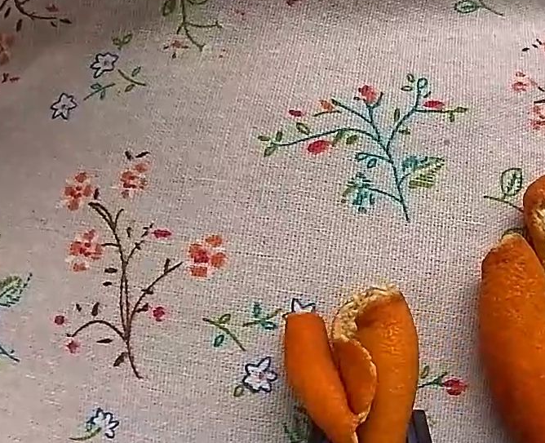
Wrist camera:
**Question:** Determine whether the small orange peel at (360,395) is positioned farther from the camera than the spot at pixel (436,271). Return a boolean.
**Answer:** False

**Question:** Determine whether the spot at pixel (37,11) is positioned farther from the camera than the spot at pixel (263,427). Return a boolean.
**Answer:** True

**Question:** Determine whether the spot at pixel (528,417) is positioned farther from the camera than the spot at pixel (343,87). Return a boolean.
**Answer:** False

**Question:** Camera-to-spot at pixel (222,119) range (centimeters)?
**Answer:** 14.2

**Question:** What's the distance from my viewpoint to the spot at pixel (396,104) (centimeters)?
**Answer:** 13.9

